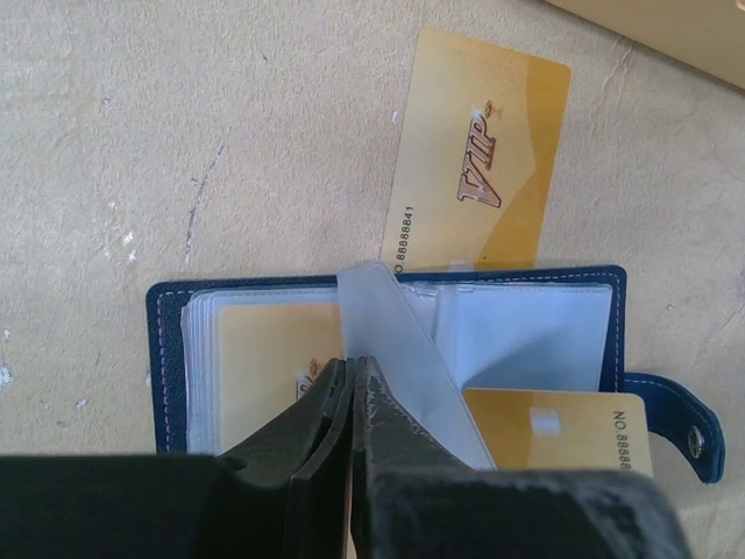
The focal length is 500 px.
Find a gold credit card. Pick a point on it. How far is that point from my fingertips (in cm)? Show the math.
Where the fingertips would meet: pixel (354, 369), depth ≈ 14.8 cm
Gold credit card: pixel (546, 430), depth ≈ 14.3 cm
Forward = object depth - fingertip depth = 14.3 - 14.8 = -0.5 cm
Right of the fingertips ≈ 5.5 cm
Down from the fingertips ≈ 1.7 cm
Straight-line distance = √(forward² + right² + down²) = √((-0.5)² + 5.5² + 1.7²) = 5.8 cm
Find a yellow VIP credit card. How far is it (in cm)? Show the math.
Pixel: (488, 93)
Edge pixels: (455, 266), (497, 46)
Size in the image = √((497 - 455)² + (266 - 46)²) = 224 px
Actual size ≈ 7.2 cm
Depth = focal length · actual size / size in the image = 500 · 7.2 / 224 = 16.1 cm
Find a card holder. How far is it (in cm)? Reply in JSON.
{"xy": [683, 419], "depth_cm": 16.6}
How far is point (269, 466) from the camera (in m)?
0.071
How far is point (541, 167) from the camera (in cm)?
16.9
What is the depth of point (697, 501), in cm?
20.3
